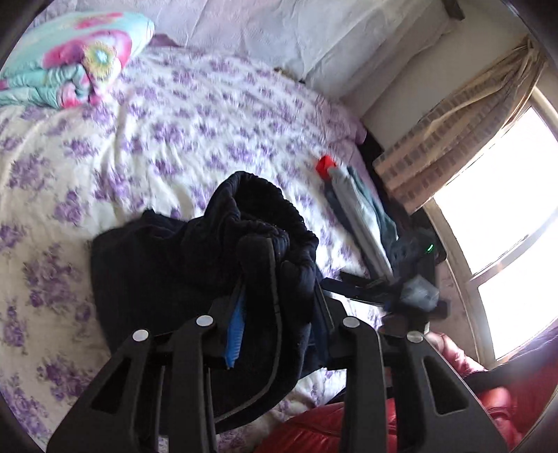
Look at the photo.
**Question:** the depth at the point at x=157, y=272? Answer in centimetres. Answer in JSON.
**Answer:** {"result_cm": 19.4}

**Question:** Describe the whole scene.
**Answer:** A wide-angle view shows a bed covered with a white sheet that has a purple floral pattern, with dark clothing lying on it and being held by a black gripper. A bright window with a brown curtain is on the right, and a person in red clothing is partly visible at the bottom right. Some folded fabric sits near the far edge of the bed.

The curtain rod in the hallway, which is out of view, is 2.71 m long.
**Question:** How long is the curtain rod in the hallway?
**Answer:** The curtain rod in the hallway is 2.71 m long.

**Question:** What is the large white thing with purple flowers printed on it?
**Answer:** A bed sheet

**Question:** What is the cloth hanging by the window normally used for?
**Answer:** Blocking light and giving privacy

